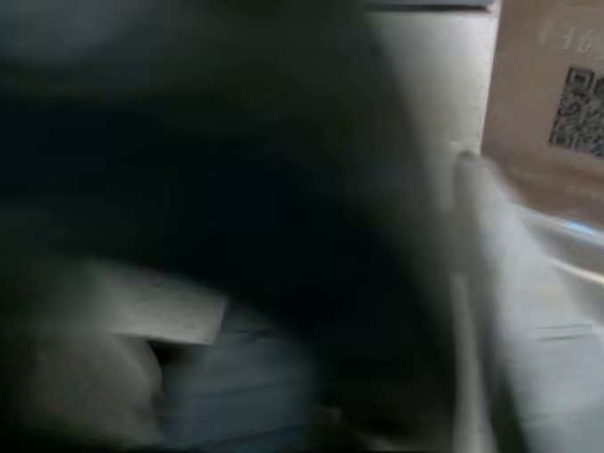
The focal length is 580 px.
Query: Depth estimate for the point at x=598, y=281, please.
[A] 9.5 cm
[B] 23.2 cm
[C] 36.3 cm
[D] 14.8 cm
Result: [B] 23.2 cm
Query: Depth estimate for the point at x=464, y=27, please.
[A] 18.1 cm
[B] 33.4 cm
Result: [B] 33.4 cm
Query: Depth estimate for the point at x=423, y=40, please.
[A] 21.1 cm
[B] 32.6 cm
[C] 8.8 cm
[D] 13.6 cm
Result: [B] 32.6 cm
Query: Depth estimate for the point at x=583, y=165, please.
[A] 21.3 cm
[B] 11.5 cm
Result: [A] 21.3 cm
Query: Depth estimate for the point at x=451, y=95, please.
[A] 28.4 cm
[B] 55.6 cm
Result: [A] 28.4 cm
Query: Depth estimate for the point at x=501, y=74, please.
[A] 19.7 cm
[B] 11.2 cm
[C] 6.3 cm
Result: [A] 19.7 cm
